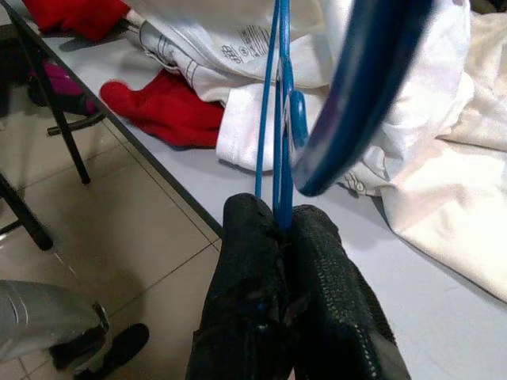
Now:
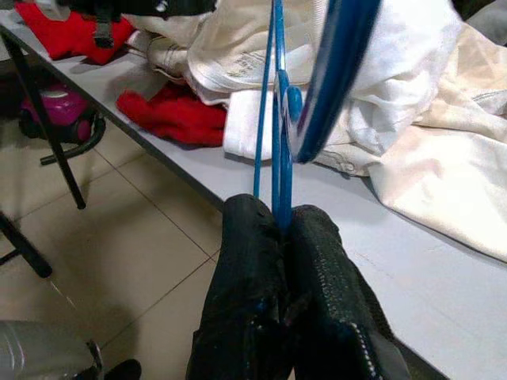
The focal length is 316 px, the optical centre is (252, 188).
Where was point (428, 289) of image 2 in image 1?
[437, 343]
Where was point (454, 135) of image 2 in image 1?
[486, 154]
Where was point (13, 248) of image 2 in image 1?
[16, 218]
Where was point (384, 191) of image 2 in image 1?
[397, 217]
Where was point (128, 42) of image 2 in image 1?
[126, 18]
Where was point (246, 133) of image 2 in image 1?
[243, 139]
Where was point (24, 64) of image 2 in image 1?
[26, 31]
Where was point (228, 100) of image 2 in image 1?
[226, 98]
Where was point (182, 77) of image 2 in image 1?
[177, 66]
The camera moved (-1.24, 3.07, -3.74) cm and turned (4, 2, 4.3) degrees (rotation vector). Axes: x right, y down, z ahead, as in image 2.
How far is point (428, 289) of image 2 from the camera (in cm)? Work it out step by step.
Same point in image 1: (437, 343)
Lens distortion: small
Without the rotation = (437, 343) rotated by (-4, -2, -4.3) degrees = (441, 353)
Shift in y = 353 - 289 = 64 px
Pixels from centre = 353 - 188 = 165 px
Depth = (focal length * move down - pixels from centre * move ahead) / shift = (316 * 3.07 - 165 * (-3.74)) / 64 = (970.12 - (-617.1)) / 64 = 1587.22 / 64 = 24.8 cm
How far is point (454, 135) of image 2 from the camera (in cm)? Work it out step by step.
Same point in image 1: (486, 154)
Lens distortion: small
Without the rotation = (486, 154) rotated by (-4, -2, -4.3) degrees = (466, 160)
Shift in y = 160 - 135 = 25 px
Pixels from centre = 160 - 188 = -28 px
Depth = (focal length * move down - pixels from centre * move ahead) / shift = (316 * 3.07 - (-28) * (-3.74)) / 25 = (970.12 - 104.72) / 25 = 865.4 / 25 = 34.6 cm
